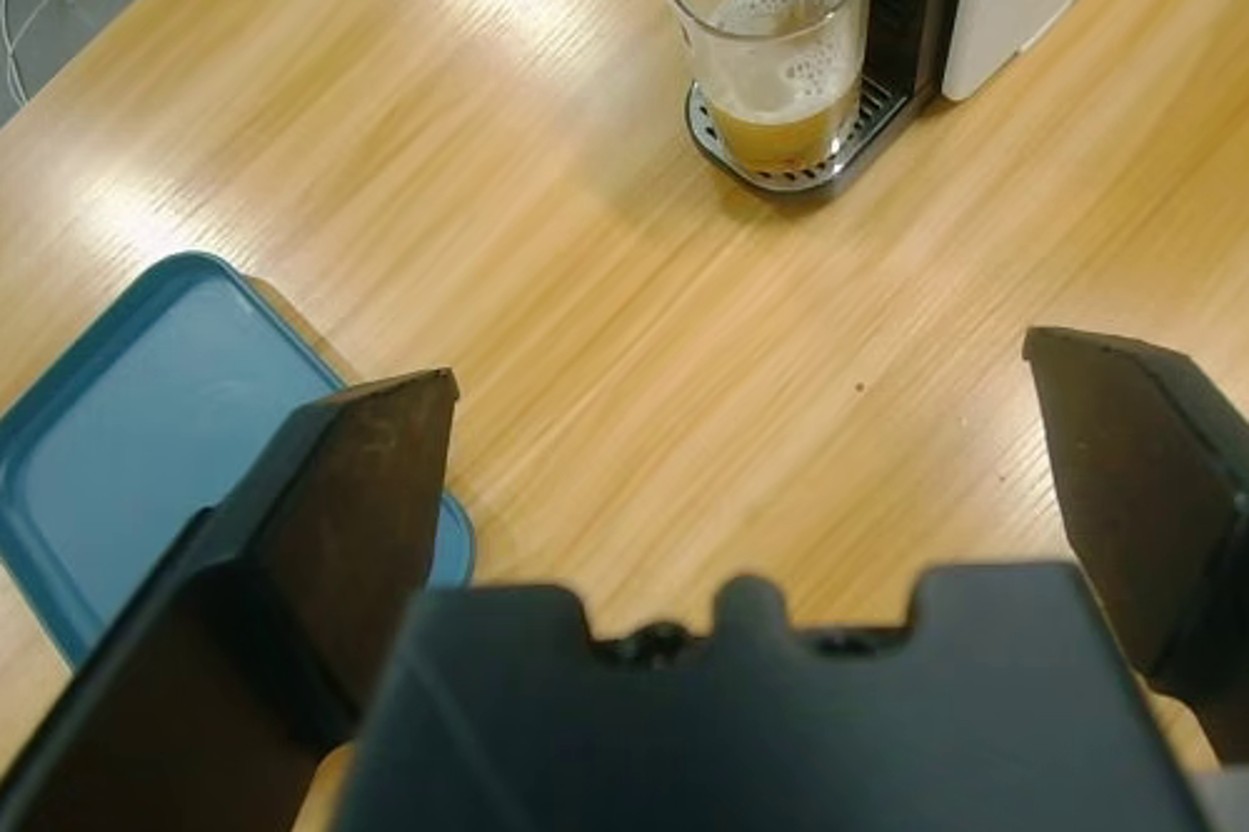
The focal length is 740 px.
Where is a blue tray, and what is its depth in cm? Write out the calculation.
Pixel: (161, 403)
Edge pixels: (10, 572), (263, 302)
Span in pixels = sqrt((263 - 10)^2 + (572 - 302)^2) = 370 px
Real span: about 17.4 cm
Depth = focal length * real span / span in pixels = 740 * 17.4 / 370 = 34.8 cm
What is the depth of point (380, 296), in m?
0.36
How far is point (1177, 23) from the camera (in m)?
0.34
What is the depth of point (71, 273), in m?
0.39
